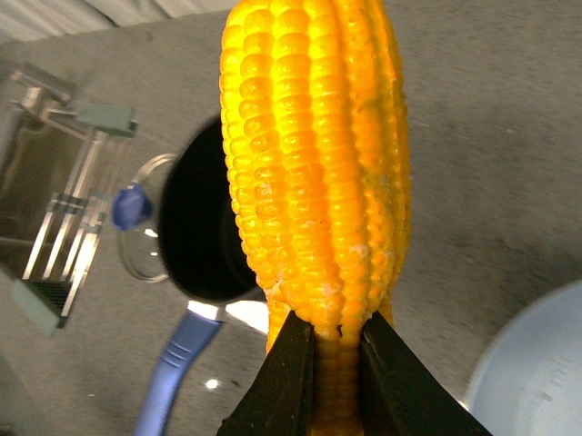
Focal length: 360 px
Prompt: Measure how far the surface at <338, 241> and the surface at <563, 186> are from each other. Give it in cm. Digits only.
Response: 24.4

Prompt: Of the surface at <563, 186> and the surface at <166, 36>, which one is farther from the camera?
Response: surface at <166, 36>

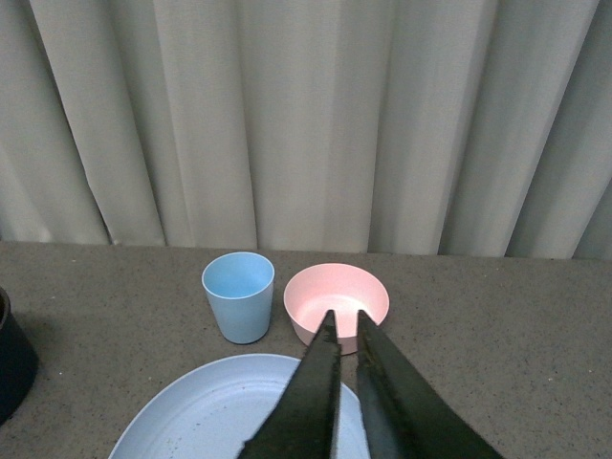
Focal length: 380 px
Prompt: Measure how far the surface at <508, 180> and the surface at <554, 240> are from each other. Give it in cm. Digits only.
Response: 13.9

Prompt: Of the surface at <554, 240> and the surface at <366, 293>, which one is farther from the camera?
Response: surface at <554, 240>

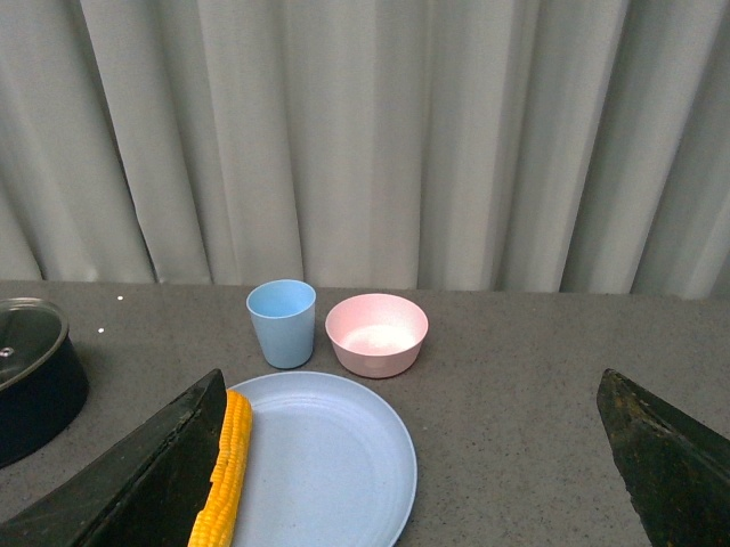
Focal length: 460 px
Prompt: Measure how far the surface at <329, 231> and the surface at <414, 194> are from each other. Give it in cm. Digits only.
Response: 13.1

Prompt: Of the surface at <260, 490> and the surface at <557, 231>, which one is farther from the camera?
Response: surface at <557, 231>

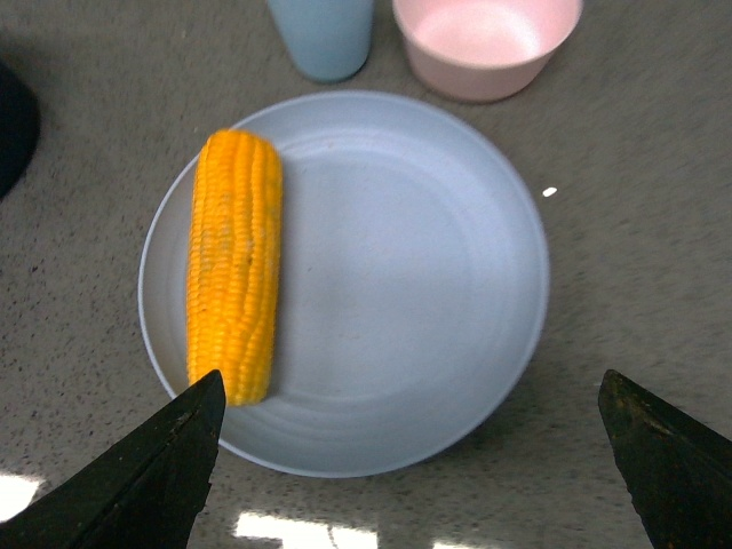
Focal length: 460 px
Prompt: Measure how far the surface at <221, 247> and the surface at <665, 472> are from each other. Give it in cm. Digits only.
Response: 20.1

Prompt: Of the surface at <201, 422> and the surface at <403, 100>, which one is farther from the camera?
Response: surface at <403, 100>

